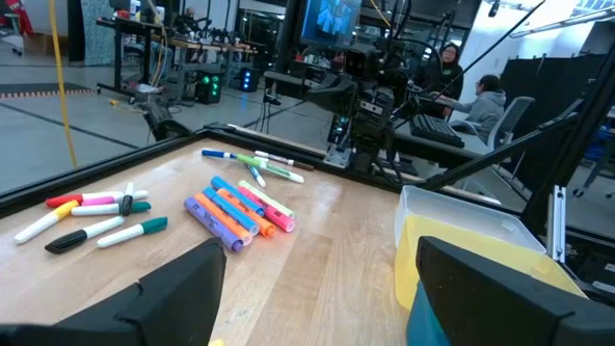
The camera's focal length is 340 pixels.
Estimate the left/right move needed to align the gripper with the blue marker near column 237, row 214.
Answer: Roughly 7.8 centimeters left.
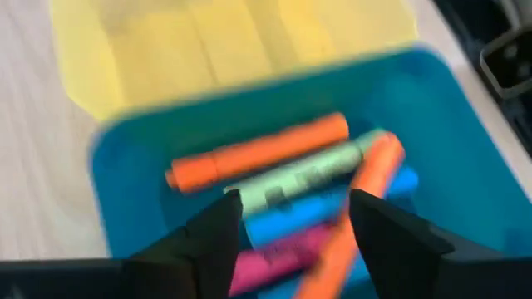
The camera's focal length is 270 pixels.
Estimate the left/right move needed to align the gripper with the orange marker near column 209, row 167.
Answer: Roughly 4.5 centimeters left.
